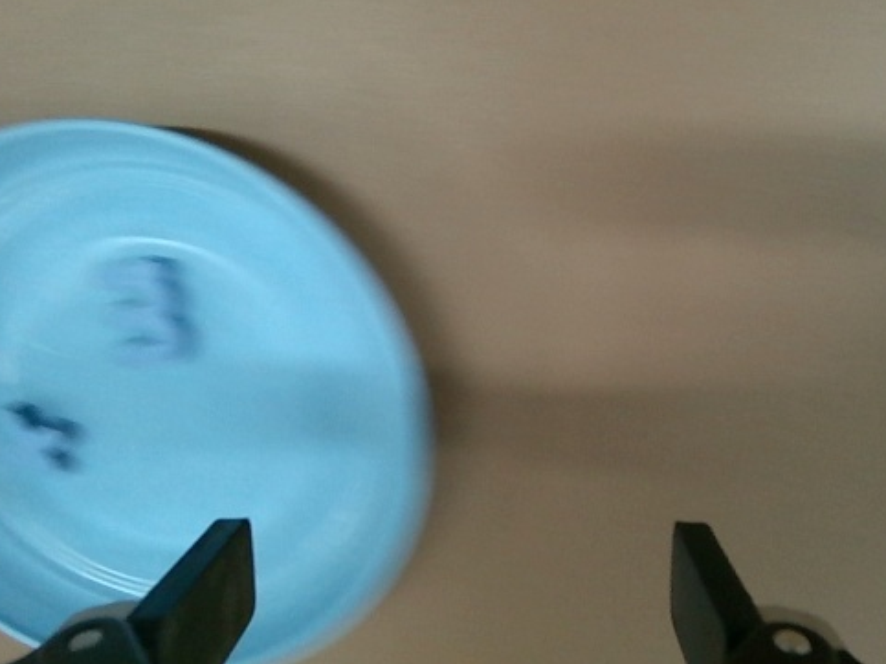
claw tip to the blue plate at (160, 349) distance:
145 mm
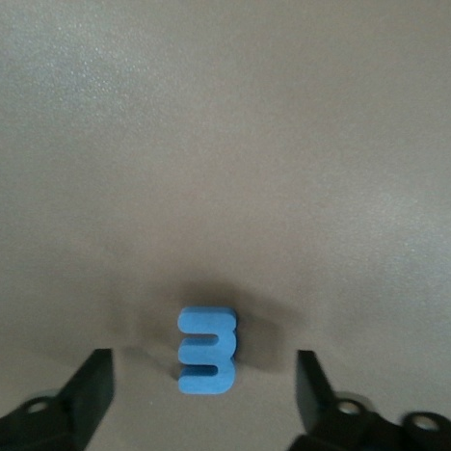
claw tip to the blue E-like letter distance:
8 mm
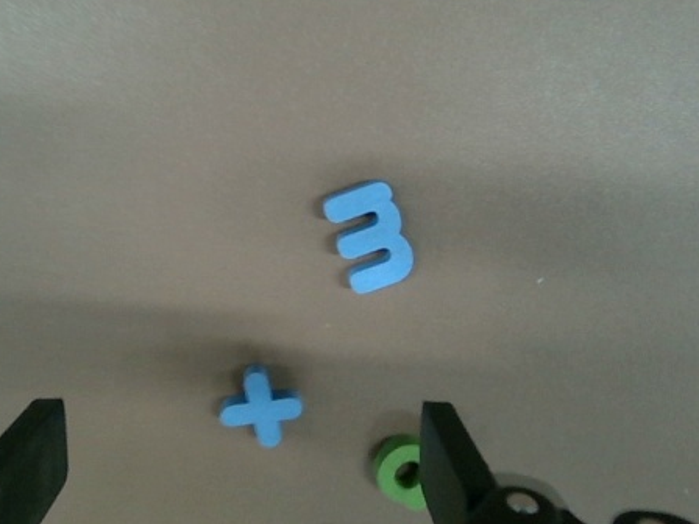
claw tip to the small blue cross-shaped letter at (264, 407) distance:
58 mm
